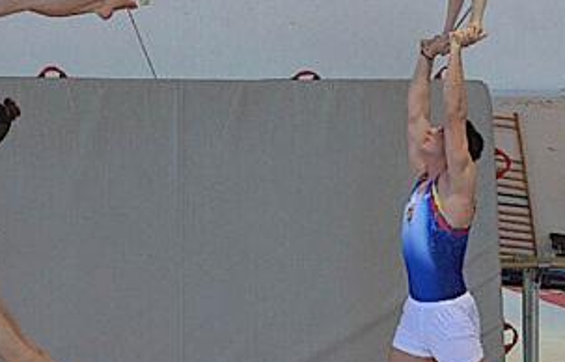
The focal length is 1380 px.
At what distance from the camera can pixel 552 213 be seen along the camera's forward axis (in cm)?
659

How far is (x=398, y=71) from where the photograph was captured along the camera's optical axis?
6651 millimetres

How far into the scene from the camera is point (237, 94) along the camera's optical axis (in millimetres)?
6014

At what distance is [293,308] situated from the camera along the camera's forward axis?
5.92 meters

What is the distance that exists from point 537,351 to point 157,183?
6.53 ft

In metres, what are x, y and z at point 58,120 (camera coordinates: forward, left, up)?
(5.91, 0.96, 0.26)

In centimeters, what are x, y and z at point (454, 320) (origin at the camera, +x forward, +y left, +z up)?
(439, -54, -44)

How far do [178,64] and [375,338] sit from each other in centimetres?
166

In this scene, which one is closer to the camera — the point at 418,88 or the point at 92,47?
the point at 418,88

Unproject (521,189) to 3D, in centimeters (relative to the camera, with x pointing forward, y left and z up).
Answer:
(656, -112, -4)

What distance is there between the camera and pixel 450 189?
439cm

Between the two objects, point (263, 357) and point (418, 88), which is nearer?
point (418, 88)

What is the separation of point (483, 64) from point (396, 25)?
46 cm

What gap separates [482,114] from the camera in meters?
6.04

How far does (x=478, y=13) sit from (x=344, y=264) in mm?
1924

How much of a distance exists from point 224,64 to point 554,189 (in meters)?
1.67

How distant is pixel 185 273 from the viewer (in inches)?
231

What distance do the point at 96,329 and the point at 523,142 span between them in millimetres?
2216

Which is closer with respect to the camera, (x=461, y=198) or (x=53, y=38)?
(x=461, y=198)

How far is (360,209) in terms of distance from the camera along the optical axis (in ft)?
19.6

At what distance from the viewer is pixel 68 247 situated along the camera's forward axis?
5834 millimetres
